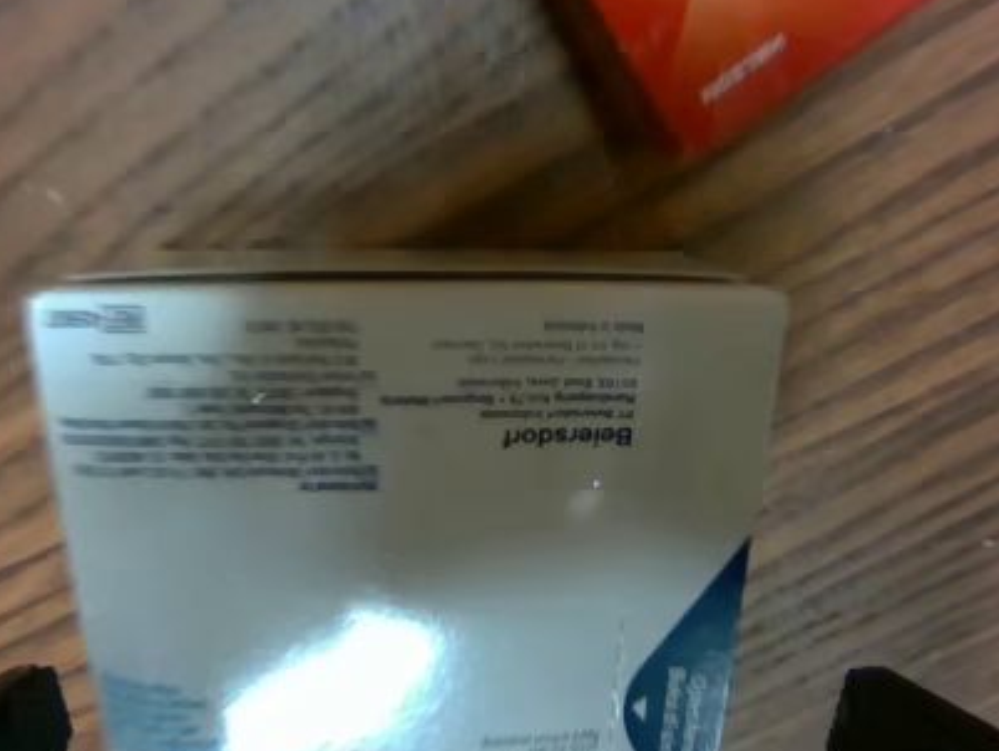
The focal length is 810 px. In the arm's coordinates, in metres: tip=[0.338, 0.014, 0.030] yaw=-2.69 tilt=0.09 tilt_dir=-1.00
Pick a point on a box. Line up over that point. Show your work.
Box: at (393, 593)
Where the gripper would land: (436, 693)
Error right in the image ≈ -0.005 m
Error up in the image ≈ 0.015 m
Image right, in the arm's axes = (cos(yaw), sin(yaw)) = (cos(-2.69), sin(-2.69)) = (-0.900, -0.436)
Image up, in the arm's axes = (-sin(yaw), cos(yaw)) = (0.436, -0.900)
Move = error right × image right + error up × image up = -0.005 × (-0.900, -0.436) + 0.015 × (0.436, -0.900) = (0.011, -0.011) m
Goal = tip + move = (0.338, 0.014) + (0.011, -0.011) = (0.349, 0.003) m
Length of the move = √(0.011² + (-0.011)²) = 0.016 m
Already lined up (within 0.02 m)? 0.016 < 0.02, so yes
